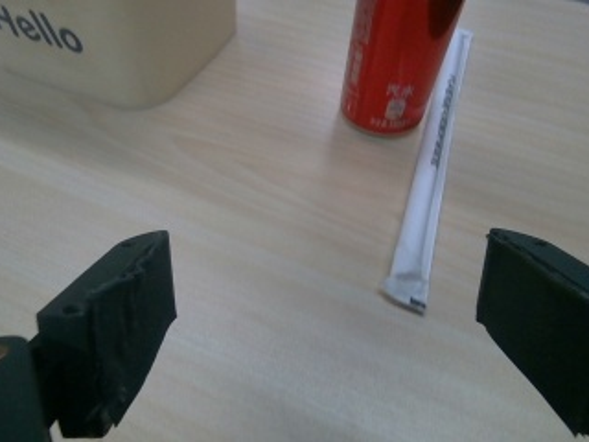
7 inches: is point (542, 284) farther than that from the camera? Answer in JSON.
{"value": false}
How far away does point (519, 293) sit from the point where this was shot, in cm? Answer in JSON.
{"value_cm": 8.1}
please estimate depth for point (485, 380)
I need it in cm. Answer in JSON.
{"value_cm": 17.8}
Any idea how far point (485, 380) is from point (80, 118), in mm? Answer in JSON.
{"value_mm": 280}
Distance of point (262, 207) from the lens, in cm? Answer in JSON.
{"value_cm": 22.7}
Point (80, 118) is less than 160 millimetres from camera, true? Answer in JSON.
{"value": false}
